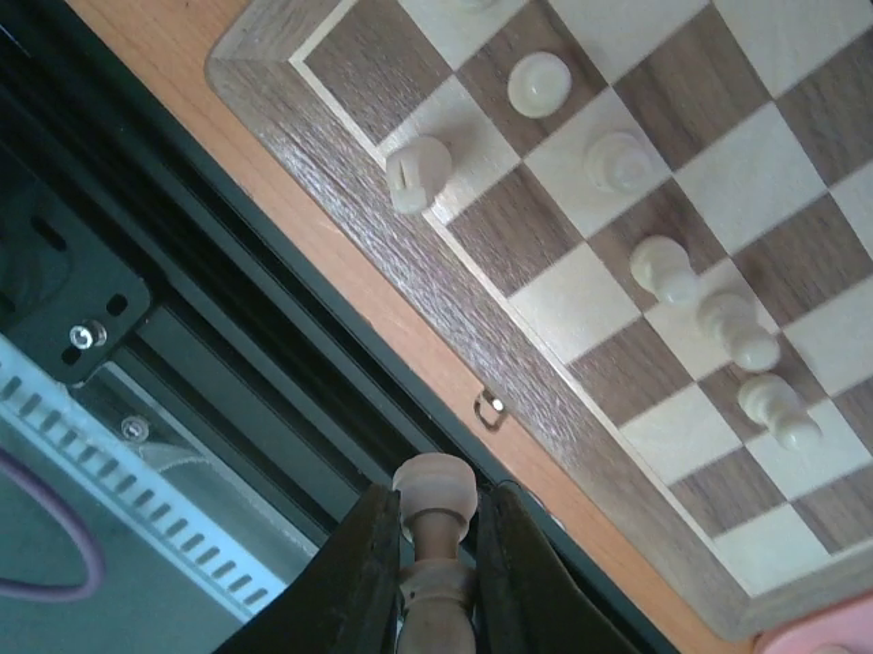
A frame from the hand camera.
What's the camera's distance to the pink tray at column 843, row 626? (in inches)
9.2
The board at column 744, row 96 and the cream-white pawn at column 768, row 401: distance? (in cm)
9.0
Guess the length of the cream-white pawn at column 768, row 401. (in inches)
1.1
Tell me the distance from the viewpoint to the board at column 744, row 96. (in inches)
5.5
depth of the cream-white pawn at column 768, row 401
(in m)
0.163
